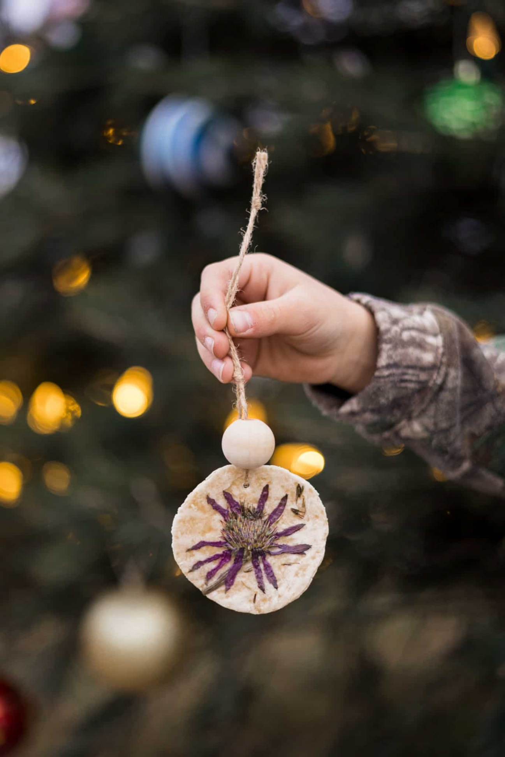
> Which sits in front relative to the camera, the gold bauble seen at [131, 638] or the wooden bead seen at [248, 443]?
The wooden bead.
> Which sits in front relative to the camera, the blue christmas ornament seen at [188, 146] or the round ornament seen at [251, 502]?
The round ornament.
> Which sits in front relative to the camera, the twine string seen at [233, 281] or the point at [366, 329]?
The twine string seen at [233, 281].
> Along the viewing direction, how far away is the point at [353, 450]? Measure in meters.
0.600 meters.
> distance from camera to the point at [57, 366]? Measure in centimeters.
86.3 centimeters.
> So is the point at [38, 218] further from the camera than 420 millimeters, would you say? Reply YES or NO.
YES.
